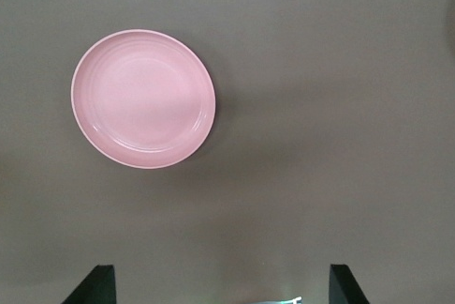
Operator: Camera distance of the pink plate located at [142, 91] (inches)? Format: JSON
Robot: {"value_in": 20.5}
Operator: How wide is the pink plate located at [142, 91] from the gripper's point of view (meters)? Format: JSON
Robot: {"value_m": 0.197}
